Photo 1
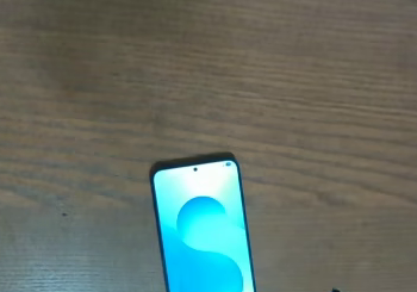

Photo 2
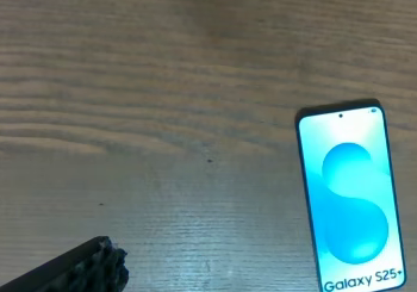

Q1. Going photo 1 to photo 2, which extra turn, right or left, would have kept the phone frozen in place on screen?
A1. right

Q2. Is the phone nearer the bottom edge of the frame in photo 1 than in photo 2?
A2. yes

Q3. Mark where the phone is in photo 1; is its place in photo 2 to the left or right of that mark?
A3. right

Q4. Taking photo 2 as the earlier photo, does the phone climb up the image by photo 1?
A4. no

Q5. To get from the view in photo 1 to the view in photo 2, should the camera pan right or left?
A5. left

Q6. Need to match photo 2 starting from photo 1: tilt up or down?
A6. down

